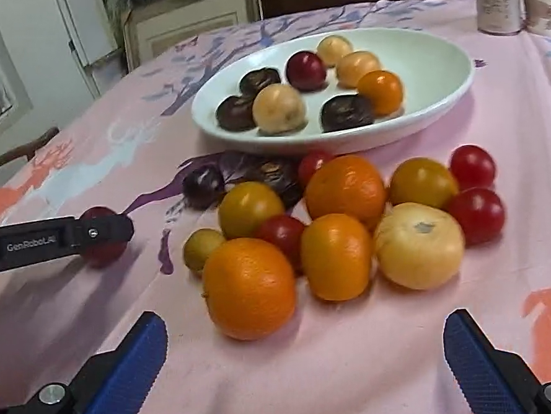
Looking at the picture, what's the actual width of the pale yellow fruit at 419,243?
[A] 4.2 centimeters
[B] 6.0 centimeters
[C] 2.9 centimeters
A
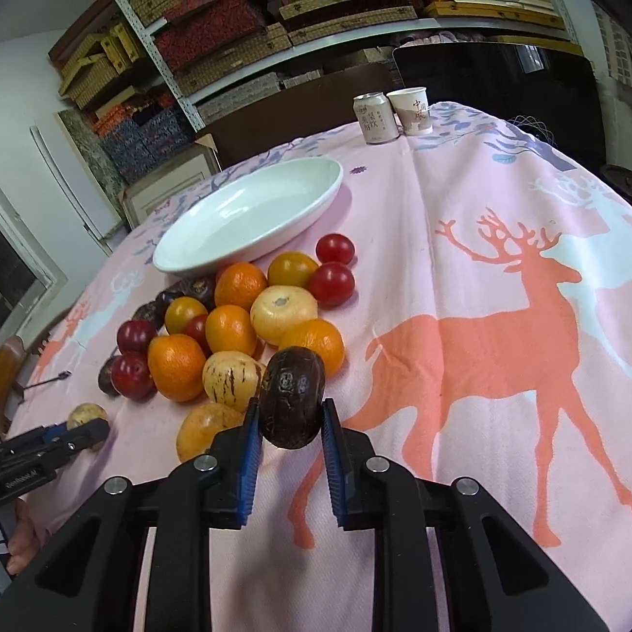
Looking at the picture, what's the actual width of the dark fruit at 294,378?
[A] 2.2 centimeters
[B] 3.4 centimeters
A
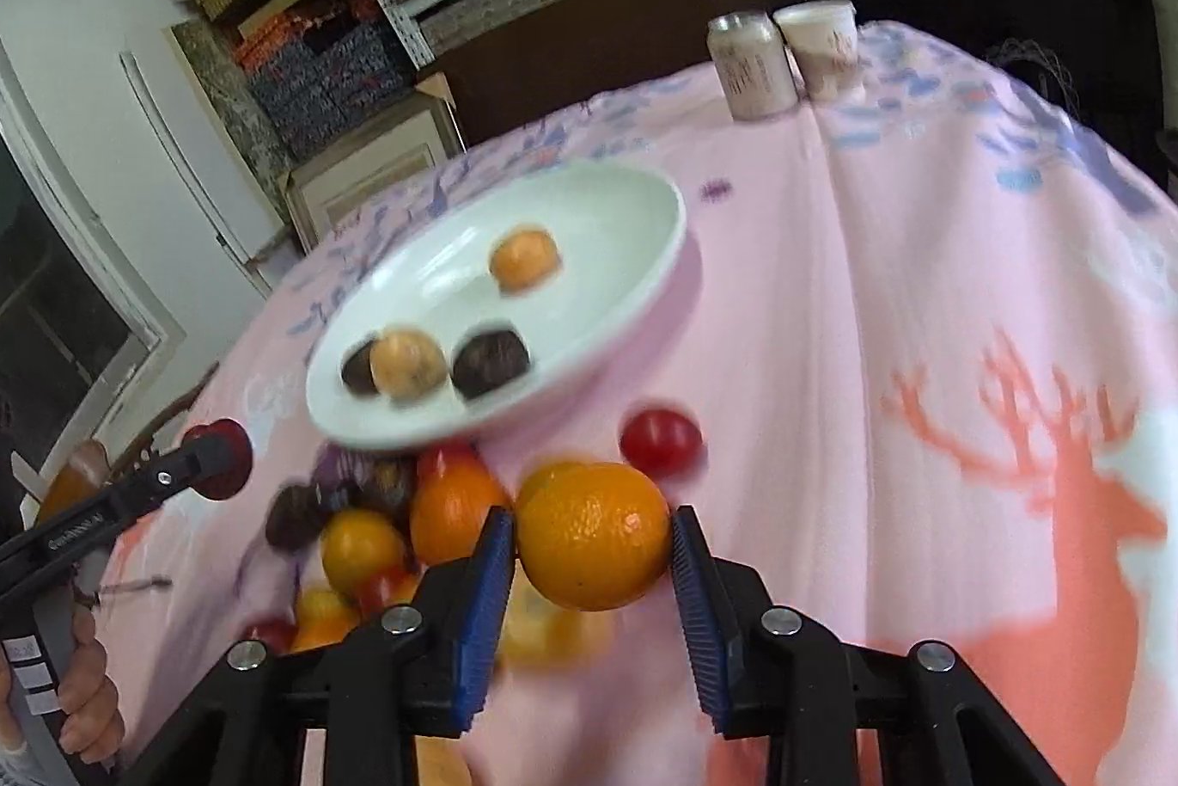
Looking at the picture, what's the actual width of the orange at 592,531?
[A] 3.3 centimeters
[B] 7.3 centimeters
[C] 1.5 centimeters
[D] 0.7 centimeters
A
